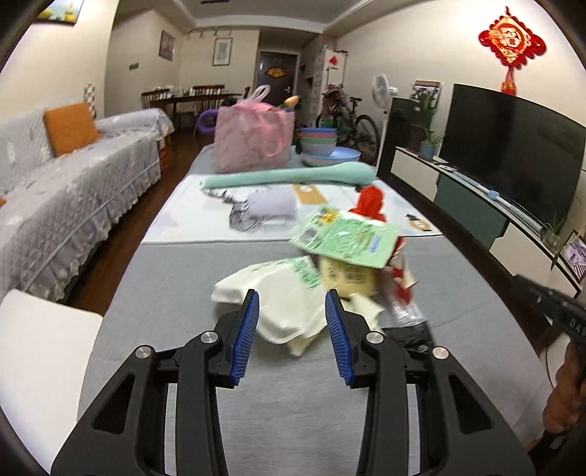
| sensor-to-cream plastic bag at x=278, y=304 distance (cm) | 19.4 |
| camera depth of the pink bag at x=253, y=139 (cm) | 54.0 |
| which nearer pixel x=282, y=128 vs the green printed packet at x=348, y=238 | green printed packet at x=348, y=238 |
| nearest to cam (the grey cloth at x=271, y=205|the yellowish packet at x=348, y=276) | yellowish packet |
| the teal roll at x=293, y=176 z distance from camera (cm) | 55.2 |
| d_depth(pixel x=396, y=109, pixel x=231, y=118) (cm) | 123.1 |
